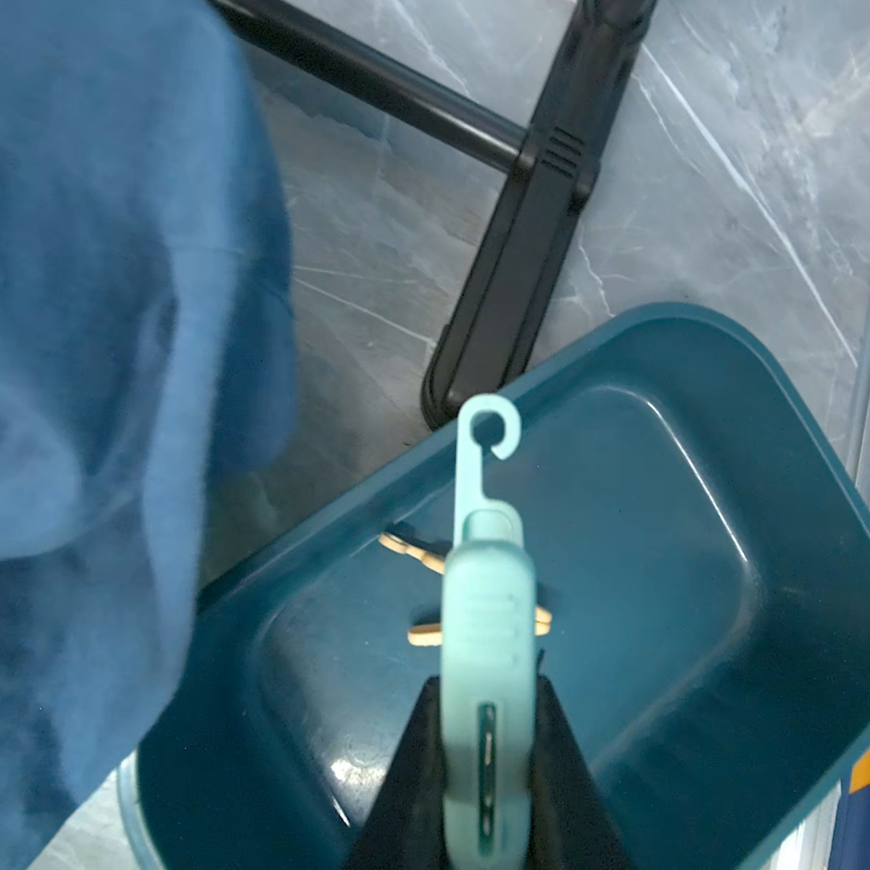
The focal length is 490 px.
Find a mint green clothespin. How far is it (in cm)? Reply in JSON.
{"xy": [490, 572], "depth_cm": 6.8}
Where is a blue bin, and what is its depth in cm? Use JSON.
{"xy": [717, 575], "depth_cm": 23.4}
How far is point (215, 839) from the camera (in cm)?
14.7
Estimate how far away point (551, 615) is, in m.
0.220
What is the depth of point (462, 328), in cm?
20.3
